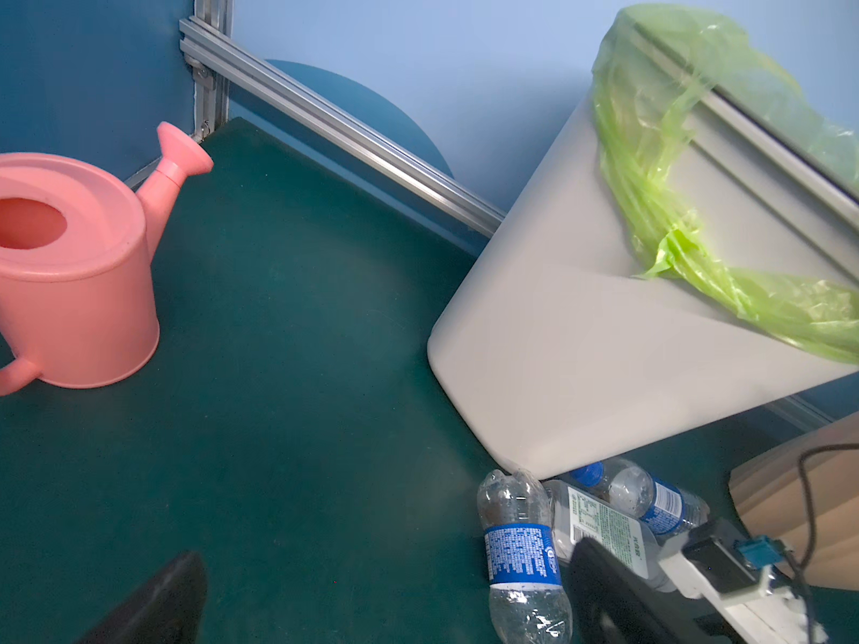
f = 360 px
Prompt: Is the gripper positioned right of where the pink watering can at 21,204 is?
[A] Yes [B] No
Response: A

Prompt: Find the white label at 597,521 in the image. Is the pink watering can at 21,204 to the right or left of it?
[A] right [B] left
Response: B

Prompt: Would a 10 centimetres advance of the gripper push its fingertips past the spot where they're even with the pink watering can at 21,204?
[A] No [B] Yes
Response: A

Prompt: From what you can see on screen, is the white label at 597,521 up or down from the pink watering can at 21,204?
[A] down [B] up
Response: A

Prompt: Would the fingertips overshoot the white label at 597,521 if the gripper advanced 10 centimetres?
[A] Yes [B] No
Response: B

